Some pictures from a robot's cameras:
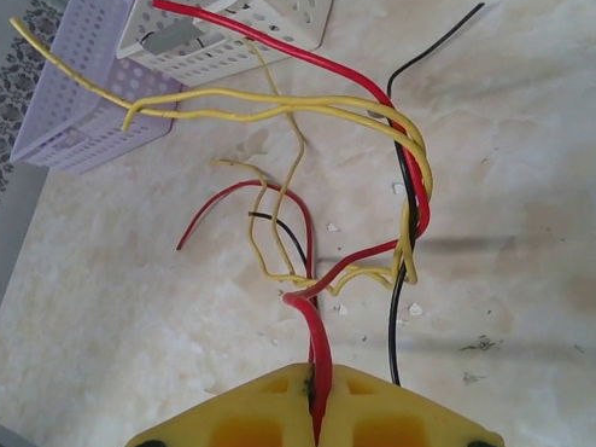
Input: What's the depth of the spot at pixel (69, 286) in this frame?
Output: about 21.9 inches
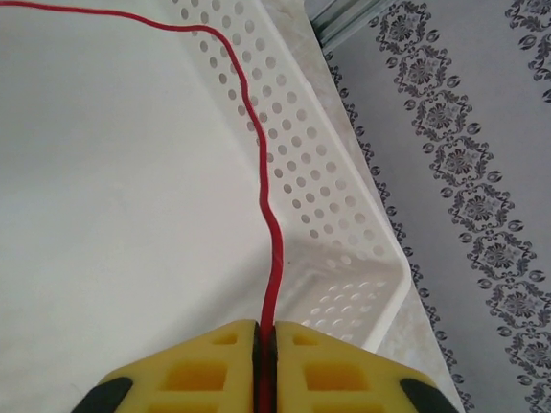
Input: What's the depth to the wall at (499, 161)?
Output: about 16.7 inches
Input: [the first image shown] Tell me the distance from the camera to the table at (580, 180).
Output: about 8.2 inches
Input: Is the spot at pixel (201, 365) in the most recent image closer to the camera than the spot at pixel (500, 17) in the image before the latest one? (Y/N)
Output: Y
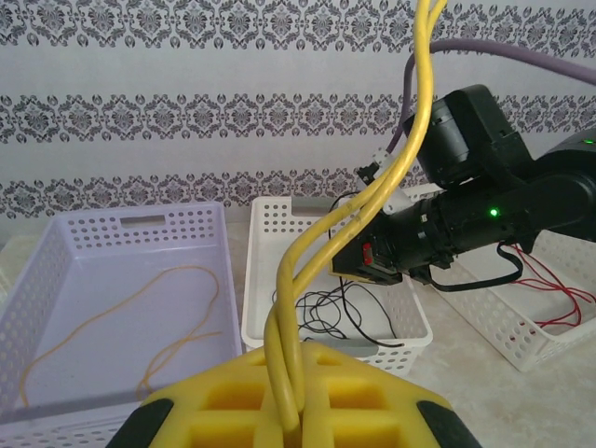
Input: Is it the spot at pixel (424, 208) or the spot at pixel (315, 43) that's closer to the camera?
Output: the spot at pixel (424, 208)
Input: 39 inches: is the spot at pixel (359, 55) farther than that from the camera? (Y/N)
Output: N
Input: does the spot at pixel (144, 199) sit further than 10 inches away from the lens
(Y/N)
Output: Y
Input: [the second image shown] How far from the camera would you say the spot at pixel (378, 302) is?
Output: about 10.3 inches
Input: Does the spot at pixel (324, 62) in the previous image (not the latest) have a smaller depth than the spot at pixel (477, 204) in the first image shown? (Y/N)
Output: N
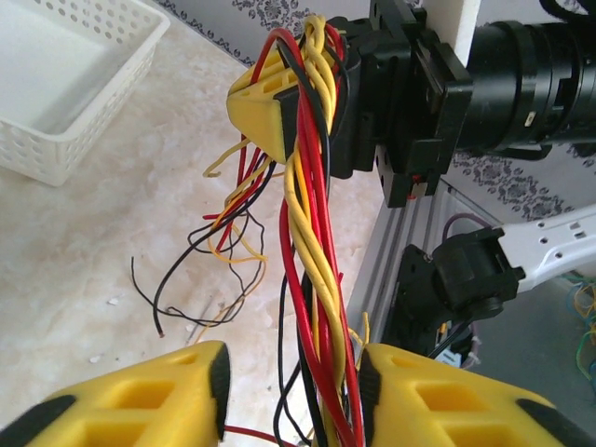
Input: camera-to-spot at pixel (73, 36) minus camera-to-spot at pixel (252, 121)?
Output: about 11.8 inches
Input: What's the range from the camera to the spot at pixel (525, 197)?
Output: about 25.9 inches
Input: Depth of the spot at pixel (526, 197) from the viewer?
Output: about 25.8 inches
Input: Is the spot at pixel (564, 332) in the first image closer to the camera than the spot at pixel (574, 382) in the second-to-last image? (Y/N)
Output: Y
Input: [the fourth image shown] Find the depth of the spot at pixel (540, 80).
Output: about 6.1 inches
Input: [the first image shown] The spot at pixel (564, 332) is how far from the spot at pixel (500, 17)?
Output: about 7.1 inches
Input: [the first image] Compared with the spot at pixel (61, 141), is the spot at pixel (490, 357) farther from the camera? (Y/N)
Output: N
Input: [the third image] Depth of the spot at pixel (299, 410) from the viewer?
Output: about 2.5 inches
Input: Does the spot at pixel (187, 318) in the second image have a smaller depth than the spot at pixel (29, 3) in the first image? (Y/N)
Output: Y
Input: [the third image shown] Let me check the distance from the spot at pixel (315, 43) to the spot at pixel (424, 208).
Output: about 13.7 inches
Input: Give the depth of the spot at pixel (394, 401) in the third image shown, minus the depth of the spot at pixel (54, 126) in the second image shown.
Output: -6.1 inches
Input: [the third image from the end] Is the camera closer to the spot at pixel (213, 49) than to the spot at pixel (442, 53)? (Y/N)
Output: Y
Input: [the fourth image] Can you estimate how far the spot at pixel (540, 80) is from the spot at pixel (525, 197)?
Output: about 23.4 inches
